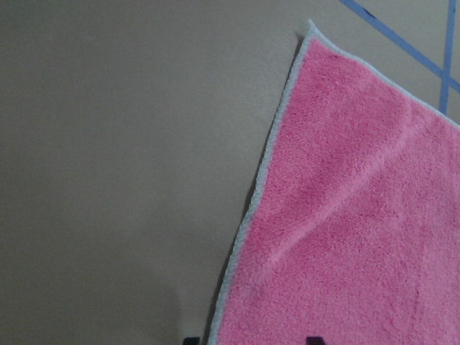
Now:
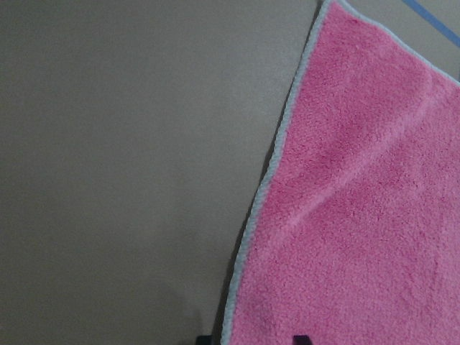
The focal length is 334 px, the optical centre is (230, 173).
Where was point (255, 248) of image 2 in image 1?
[237, 286]
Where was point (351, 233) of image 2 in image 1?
[332, 267]
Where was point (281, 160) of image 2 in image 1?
[262, 197]
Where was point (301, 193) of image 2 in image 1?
[282, 230]
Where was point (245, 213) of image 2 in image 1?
[227, 250]
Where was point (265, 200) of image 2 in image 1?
[247, 238]
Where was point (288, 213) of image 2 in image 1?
[269, 250]
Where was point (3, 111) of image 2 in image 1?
out of view
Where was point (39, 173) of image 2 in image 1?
[23, 221]
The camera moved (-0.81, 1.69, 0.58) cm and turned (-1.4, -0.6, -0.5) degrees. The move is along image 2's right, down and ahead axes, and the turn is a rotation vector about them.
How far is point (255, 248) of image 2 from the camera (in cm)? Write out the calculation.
In image 1: (237, 286)
Lens distortion: small
Corrected for the turn = (237, 286) rotated by (1.4, 0.6, 0.5) degrees = (239, 277)
Disparity in y = 277 - 248 = 29 px
Pixels from centre = 277 - 173 = 104 px
Depth = (focal length * move down - pixels from centre * move ahead) / disparity = (334 * 1.69 - 104 * 0.58) / 29 = (564.46 - 60.32) / 29 = 504.14 / 29 = 17.4 cm
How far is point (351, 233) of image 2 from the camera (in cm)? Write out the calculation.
In image 1: (332, 267)
Lens distortion: small
Corrected for the turn = (332, 267) rotated by (1.4, 0.6, 0.5) degrees = (334, 259)
Disparity in y = 259 - 233 = 26 px
Pixels from centre = 259 - 173 = 86 px
Depth = (focal length * move down - pixels from centre * move ahead) / disparity = (334 * 1.69 - 86 * 0.58) / 26 = (564.46 - 49.88) / 26 = 514.58 / 26 = 19.8 cm
